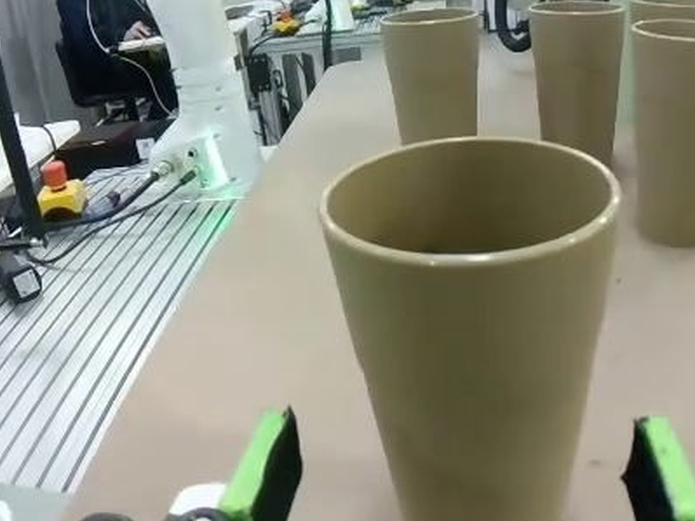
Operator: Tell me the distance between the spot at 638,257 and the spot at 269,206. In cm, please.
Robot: approx. 33.9 cm
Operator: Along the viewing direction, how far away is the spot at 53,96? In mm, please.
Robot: approx. 4514 mm
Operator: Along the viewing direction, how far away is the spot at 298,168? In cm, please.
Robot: approx. 67.6 cm
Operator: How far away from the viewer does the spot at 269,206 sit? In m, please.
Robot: approx. 0.594 m
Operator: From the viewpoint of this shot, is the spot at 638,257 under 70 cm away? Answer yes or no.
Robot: yes
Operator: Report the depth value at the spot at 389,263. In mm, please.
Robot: approx. 153 mm
